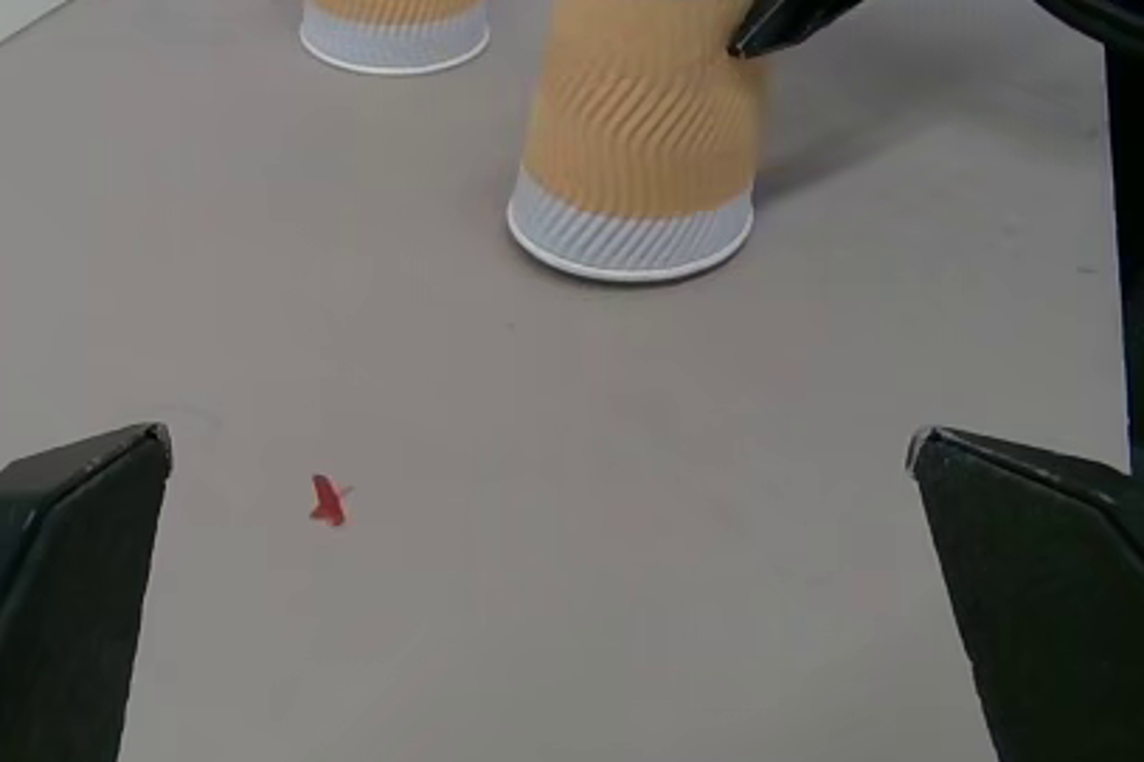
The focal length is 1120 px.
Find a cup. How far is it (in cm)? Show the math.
Position in the image: (645, 130)
Edge pixels: (541, 78), (762, 103)
Span in pixels = sqrt((762 - 541)^2 + (103 - 78)^2) = 222 px
Physical span: about 5.8 cm
Depth = focal length * physical span / span in pixels = 1120 * 5.8 / 222 = 29.3 cm
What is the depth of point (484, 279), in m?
0.309
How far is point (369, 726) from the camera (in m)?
0.206
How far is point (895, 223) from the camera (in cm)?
33.4
